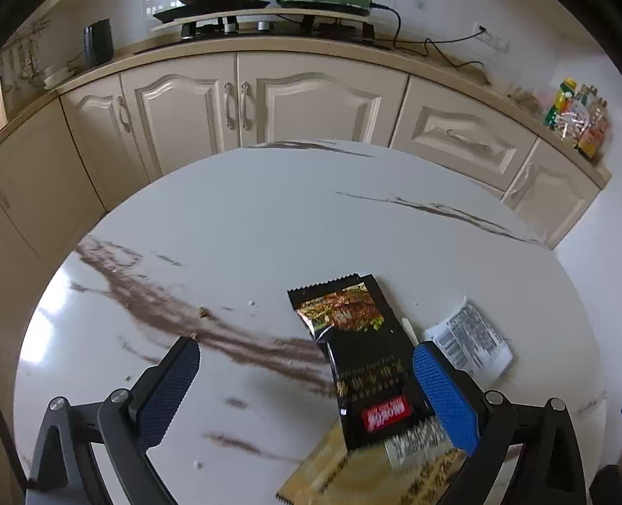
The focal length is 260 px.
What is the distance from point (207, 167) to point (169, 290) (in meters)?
0.14

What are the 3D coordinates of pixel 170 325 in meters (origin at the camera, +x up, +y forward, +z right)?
(-0.046, 0.151, -0.091)

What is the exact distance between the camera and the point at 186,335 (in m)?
0.15

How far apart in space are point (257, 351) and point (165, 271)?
0.09 m

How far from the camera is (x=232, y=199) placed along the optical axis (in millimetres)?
227

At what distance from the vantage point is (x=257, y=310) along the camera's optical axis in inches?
6.54

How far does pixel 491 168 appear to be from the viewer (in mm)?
593

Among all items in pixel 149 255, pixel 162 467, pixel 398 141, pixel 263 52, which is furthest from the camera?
pixel 398 141

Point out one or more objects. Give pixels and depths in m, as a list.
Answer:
- black snack wrapper [359, 350]: 0.144 m
- barcode [471, 338]: 0.157 m
- round white marble table [263, 233]: 0.206 m
- yellow wrapper [359, 476]: 0.102 m

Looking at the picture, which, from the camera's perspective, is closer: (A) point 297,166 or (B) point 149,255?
(B) point 149,255

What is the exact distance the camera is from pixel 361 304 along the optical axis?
0.17m

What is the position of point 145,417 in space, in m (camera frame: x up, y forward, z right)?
(-0.051, 0.059, -0.052)

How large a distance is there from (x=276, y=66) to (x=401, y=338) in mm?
615

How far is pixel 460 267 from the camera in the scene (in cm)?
20.9

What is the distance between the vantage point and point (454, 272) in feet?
0.67

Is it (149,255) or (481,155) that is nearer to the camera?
(149,255)

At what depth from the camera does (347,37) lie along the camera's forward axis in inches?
23.08

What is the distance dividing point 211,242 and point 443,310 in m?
0.18
